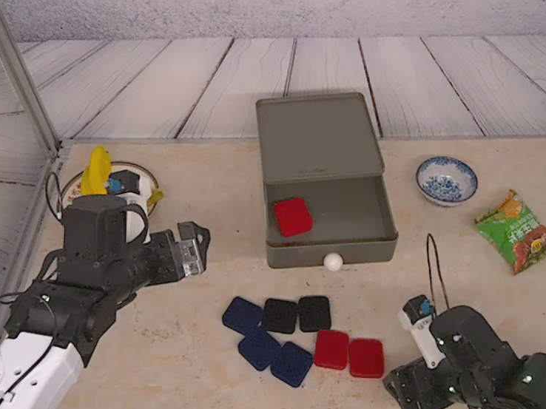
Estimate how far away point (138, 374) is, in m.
0.90
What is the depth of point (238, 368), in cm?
90.7
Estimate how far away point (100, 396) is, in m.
0.88
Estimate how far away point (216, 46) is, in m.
1.09
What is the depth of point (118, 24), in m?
1.06
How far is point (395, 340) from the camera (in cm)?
94.1
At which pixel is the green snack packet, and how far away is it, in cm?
(513, 228), 101.2 cm
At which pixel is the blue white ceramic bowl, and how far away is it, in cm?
(447, 183), 113.8 cm
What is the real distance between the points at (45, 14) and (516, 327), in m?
1.01
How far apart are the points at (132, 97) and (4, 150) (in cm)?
27.0
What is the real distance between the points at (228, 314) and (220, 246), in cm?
15.4
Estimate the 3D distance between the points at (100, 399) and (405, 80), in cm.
82.2
